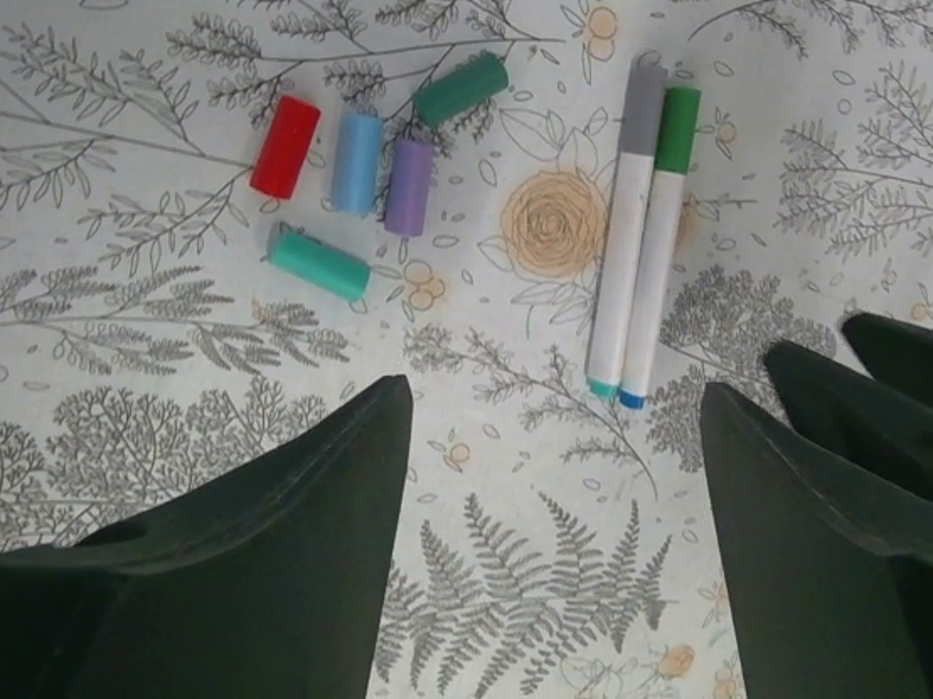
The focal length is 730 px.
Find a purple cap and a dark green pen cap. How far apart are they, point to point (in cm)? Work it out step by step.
Purple cap: pixel (411, 176), depth ~ 23.3 cm
Dark green pen cap: pixel (460, 91), depth ~ 23.1 cm
Difference across the image ~ 3.1 cm
Depth difference = 23.3 - 23.1 = 0.2 cm
Straight-line distance = sqrt(difference across the image**2 + depth difference**2) = sqrt(3.1**2 + 0.2**2) = 3.1 cm
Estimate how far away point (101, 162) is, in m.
0.21
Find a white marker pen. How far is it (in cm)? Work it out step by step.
Pixel: (649, 74)
Opposite edges: (599, 397), (649, 66)
Span in pixels = sqrt((649 - 599)**2 + (397 - 66)**2) = 335 px
Actual span ~ 12.3 cm
Depth = focal length * actual span / span in pixels = 730 * 12.3 / 335 = 26.8 cm
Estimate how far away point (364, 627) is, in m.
0.12
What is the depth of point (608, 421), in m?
0.29
